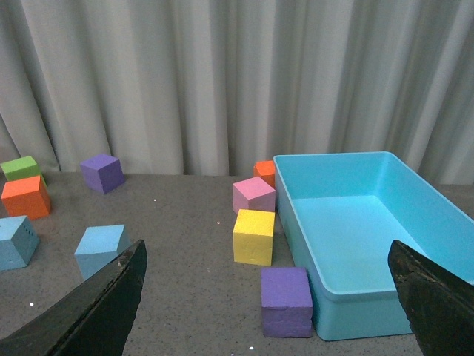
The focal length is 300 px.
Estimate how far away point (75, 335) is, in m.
0.063
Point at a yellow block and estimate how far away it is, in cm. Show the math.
Location: (254, 224)
Opposite edges: (251, 263), (255, 210)
Span in the image = √((255 - 251)² + (263 - 210)²) = 53 px
Physical span ≈ 8.3 cm
Distance from the camera = focal length · physical span / span in the image = 300 · 8.3 / 53 = 47.0 cm
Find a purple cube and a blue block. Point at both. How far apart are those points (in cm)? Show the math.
Purple cube: pixel (286, 303), depth ≈ 33.3 cm
Blue block: pixel (18, 239), depth ≈ 44.9 cm
Offset in the image plane ≈ 39.6 cm
Depth offset = 44.9 - 33.3 = 11.6 cm
Straight-line distance = √(offset in the image plane² + depth offset²) = √(39.6² + 11.6²) = 41.3 cm
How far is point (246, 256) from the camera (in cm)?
45.7
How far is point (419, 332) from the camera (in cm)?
8.5
